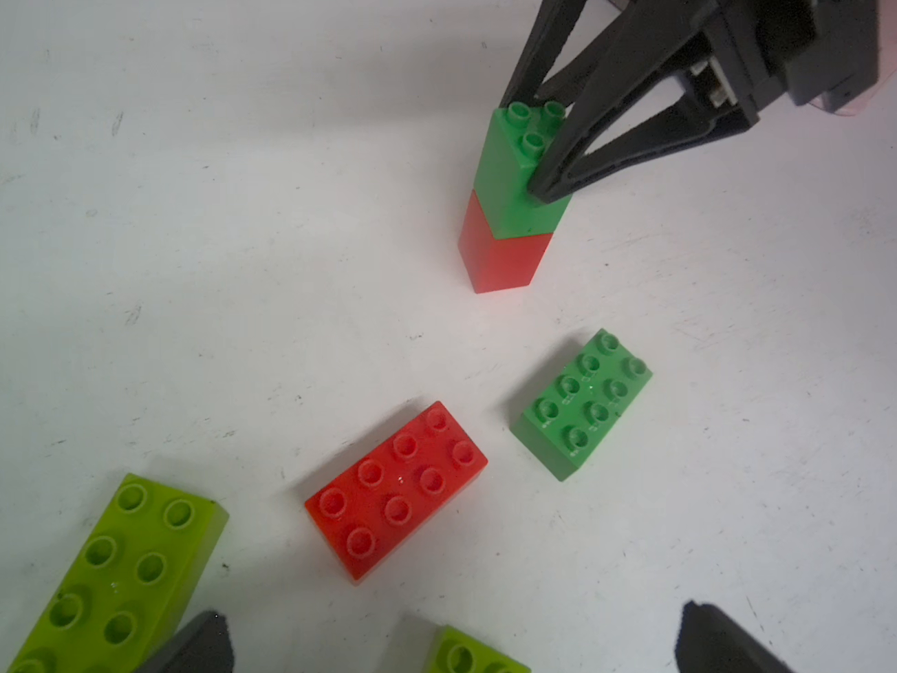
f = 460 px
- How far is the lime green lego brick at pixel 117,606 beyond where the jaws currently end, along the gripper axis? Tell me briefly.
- 31 millimeters forward.
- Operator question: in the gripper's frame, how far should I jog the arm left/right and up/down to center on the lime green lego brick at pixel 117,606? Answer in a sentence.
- Go 102 millimeters left and 33 millimeters down.
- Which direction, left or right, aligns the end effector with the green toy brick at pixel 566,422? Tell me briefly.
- Confirmed: right.
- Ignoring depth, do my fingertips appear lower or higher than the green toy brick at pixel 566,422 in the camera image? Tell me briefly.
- The fingertips are lower in the camera image.
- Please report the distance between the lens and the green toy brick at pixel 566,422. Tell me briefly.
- Close to 196 millimeters.
